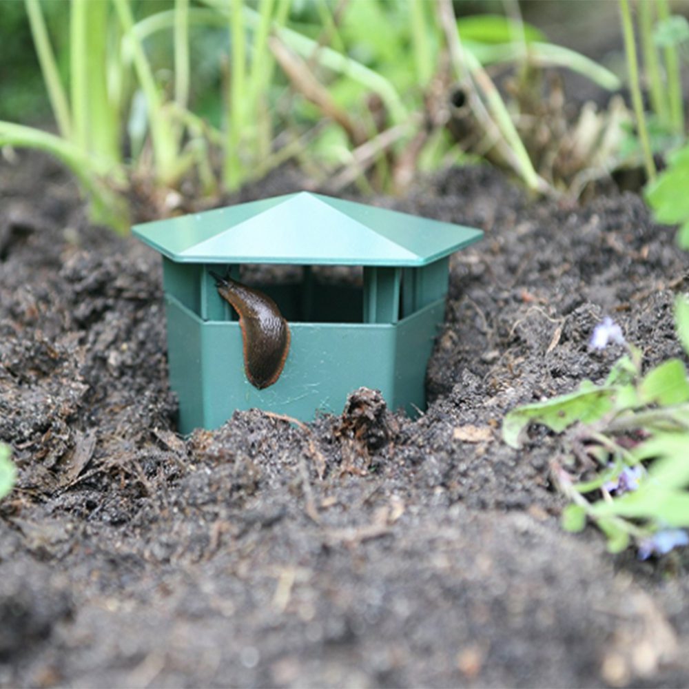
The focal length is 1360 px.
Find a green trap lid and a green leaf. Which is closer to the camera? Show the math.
Green trap lid: pixel (306, 233), depth: about 48.8 cm
Green leaf: pixel (560, 410), depth: about 42.8 cm
Comparison: 42.8 < 48.8
Answer: green leaf
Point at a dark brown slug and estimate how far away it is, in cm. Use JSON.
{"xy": [257, 331], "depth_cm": 48.4}
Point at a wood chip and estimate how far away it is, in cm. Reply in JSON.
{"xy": [472, 433], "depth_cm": 44.5}
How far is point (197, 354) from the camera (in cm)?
50.8
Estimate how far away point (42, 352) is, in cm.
55.2
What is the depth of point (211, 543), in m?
0.420
